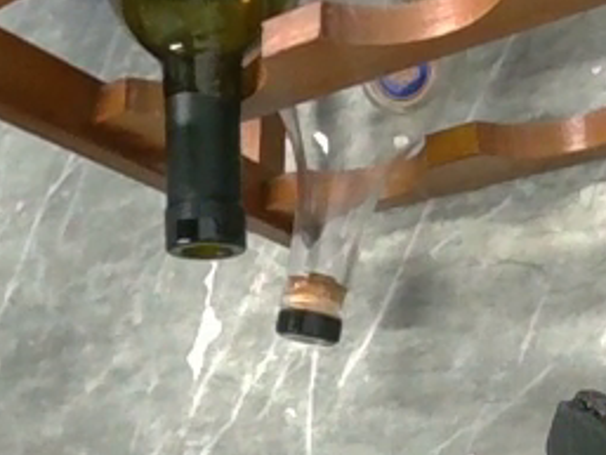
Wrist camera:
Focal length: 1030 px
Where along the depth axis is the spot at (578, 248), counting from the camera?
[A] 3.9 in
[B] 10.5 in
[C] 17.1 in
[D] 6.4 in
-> C
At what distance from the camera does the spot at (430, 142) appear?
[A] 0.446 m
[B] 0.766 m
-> A
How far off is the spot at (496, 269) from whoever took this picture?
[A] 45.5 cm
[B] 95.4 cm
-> A
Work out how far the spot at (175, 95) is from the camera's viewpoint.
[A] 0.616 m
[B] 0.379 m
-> B
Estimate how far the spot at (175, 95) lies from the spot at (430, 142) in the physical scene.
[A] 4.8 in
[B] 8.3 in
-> A
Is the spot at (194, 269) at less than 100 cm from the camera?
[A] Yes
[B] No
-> A
